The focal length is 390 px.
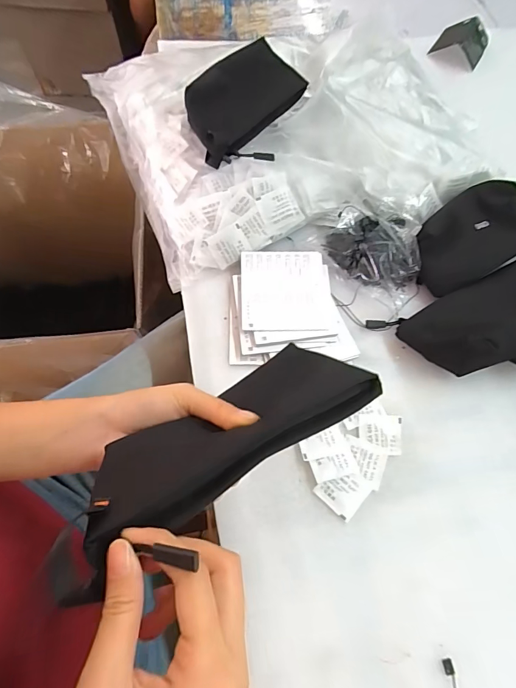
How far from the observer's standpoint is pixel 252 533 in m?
0.340

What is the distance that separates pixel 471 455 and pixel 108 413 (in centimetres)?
34.3

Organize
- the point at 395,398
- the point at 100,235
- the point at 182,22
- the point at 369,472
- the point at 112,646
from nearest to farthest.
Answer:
1. the point at 112,646
2. the point at 369,472
3. the point at 395,398
4. the point at 182,22
5. the point at 100,235

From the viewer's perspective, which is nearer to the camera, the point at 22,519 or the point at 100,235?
the point at 22,519

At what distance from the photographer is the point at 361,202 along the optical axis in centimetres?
50.1

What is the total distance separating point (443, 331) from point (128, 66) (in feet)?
1.849

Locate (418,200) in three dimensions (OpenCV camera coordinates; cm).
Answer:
(19.5, -17.4, 47.6)

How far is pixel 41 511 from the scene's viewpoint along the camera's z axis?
0.337m

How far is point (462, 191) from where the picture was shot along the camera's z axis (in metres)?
0.506

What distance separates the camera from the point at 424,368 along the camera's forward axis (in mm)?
426

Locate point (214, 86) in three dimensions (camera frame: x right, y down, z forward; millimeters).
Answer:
(-51, -303, 461)

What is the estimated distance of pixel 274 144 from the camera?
1.613 feet

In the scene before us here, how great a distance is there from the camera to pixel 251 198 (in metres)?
0.445

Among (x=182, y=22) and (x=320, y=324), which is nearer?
(x=320, y=324)

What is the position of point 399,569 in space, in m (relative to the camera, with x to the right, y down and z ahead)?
(0.123, 0.196, 0.341)

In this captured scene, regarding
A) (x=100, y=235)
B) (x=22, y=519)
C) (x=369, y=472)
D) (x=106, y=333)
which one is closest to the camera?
(x=22, y=519)

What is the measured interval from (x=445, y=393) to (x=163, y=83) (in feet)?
1.707

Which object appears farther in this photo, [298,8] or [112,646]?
[298,8]

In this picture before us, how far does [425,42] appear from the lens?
737 millimetres

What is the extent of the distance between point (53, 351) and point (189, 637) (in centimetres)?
54.2

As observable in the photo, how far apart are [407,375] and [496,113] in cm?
63.1

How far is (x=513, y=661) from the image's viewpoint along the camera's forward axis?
0.320 metres

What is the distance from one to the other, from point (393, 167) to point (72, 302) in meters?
1.007
